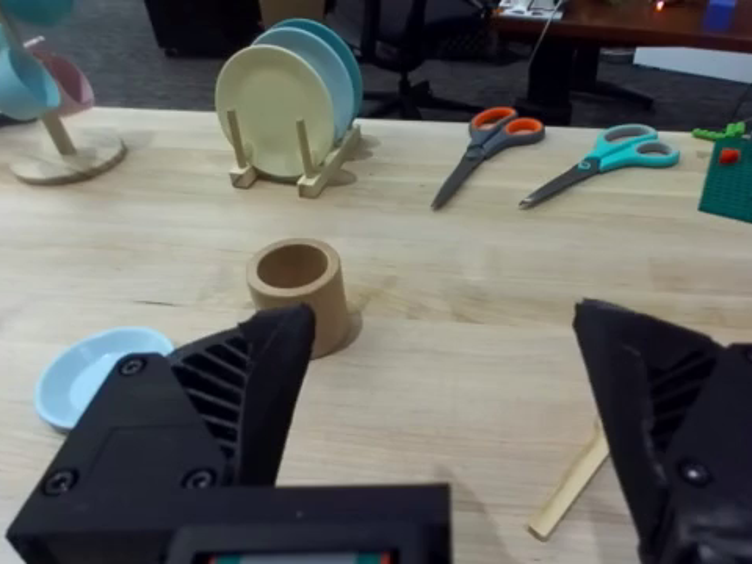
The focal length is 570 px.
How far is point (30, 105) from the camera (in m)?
0.482
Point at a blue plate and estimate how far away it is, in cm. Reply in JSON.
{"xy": [74, 376], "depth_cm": 35.8}
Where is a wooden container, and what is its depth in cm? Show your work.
Position in the image: (293, 271)
Edge pixels: (256, 306), (344, 291)
Apparent size = sqrt((344 - 256)^2 + (306 - 291)^2) = 89 px
True size: about 5.4 cm
Distance from the camera = focal length * true size / apparent size = 570 * 5.4 / 89 = 34.6 cm
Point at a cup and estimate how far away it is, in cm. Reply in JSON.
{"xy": [18, 86], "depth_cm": 46.8}
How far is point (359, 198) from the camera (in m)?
0.522
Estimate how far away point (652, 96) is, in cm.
269.3
